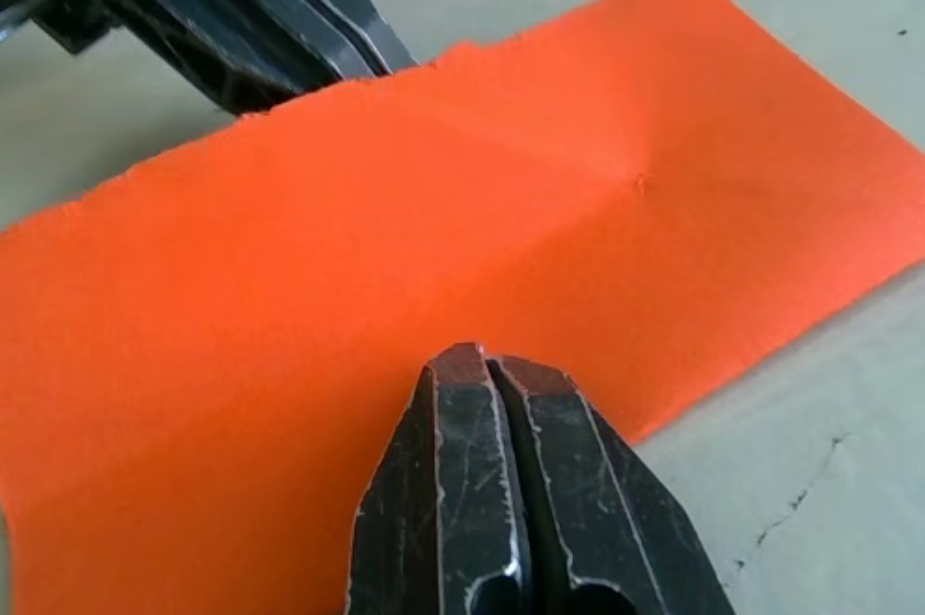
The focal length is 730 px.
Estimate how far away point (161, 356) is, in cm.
10.4
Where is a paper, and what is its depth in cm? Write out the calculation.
Location: (623, 196)
Edge pixels: (3, 504), (867, 112)
Size in pixels = sqrt((867 - 3)**2 + (504 - 112)**2) = 949 px
Actual size ~ 15.1 cm
Distance from the camera = focal length * actual size / size in pixels = 730 * 15.1 / 949 = 11.6 cm
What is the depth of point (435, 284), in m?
0.11
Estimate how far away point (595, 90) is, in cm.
13.3
